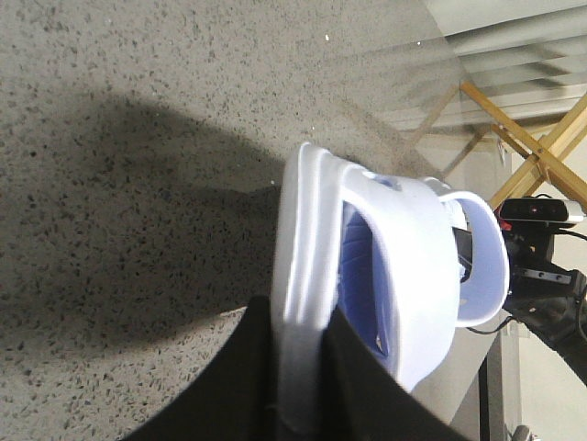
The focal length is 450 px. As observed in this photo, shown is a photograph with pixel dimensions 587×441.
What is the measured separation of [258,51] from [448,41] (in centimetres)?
62.7

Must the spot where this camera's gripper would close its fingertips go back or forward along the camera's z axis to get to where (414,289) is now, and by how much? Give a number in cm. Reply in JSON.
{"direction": "forward", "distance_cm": 3.1}

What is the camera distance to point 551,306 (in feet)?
1.494

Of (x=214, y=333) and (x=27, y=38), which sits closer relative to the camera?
(x=27, y=38)

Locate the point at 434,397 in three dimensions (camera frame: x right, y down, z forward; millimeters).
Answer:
(191, 266, 623)

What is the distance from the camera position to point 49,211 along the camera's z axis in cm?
16.1

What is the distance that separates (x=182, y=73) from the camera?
0.728ft

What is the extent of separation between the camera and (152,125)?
204 millimetres

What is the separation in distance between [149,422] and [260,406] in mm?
21

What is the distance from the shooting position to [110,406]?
18.2cm

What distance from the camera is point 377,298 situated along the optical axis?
0.183 m

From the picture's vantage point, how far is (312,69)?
0.343m

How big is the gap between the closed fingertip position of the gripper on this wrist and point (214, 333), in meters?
0.132

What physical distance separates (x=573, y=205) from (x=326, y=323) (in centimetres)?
45.1

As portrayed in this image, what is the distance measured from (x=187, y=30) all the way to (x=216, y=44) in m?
0.022

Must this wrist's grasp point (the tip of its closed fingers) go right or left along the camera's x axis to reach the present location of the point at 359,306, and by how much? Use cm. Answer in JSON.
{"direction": "right", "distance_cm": 2.8}

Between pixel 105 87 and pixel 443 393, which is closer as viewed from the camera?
pixel 105 87

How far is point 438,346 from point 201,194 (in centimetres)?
13.3

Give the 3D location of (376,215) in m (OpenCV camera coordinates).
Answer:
(0.025, 0.004, 0.136)

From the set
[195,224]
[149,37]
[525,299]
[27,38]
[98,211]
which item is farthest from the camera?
[525,299]

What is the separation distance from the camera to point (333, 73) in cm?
37.6

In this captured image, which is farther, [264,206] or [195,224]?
[264,206]

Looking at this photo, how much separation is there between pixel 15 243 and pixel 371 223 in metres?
0.117

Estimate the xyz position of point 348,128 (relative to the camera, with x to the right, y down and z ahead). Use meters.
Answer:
(0.049, -0.066, 0.403)

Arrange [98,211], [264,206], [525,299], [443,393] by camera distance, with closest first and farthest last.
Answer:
[98,211], [264,206], [525,299], [443,393]

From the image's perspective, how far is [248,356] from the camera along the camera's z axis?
8.3 cm

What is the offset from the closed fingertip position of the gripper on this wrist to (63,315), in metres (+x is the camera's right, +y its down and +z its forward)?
(-0.083, 0.008, 0.049)
